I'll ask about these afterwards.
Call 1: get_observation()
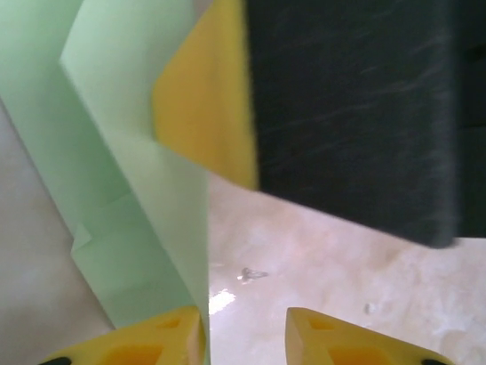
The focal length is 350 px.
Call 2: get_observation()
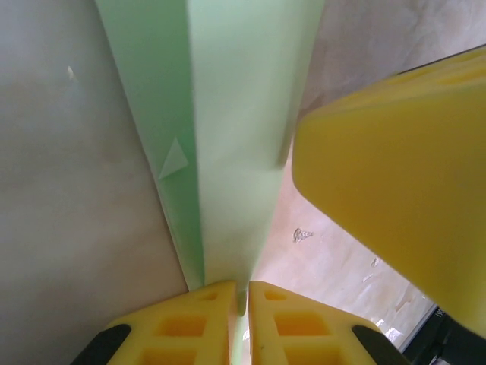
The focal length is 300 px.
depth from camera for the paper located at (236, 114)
Around 67 millimetres.

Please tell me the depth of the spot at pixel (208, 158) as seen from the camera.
The camera is 66 millimetres from the spot at pixel (208, 158).

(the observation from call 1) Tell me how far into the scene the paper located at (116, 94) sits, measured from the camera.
102 millimetres, roughly.

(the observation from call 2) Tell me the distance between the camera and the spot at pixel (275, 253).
I'd say 102 millimetres.

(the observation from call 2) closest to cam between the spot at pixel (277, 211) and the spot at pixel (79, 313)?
The spot at pixel (79, 313) is closer.

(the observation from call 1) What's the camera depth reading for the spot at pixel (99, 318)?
Estimated at 103 millimetres.

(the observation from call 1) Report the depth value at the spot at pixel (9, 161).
I'd estimate 91 millimetres.

